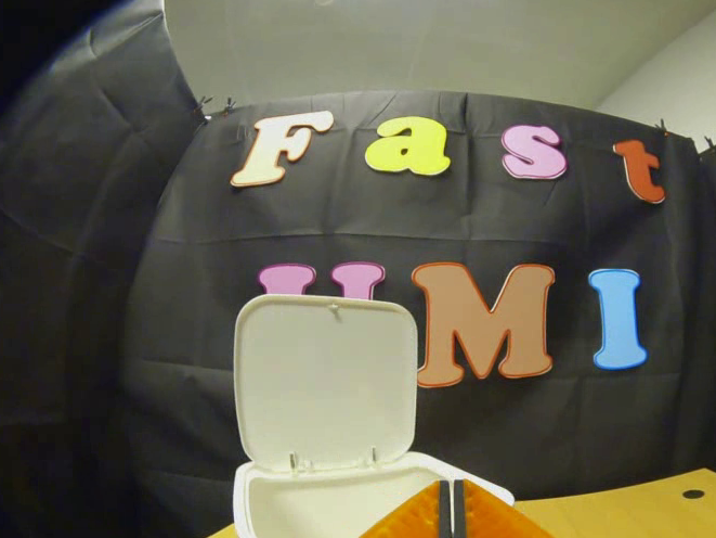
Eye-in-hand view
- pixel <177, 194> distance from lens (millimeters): 959
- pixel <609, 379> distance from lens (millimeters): 601
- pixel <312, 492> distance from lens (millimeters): 271
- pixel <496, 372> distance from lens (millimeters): 666
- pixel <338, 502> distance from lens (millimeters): 271
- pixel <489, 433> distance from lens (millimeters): 632
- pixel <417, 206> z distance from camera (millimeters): 819
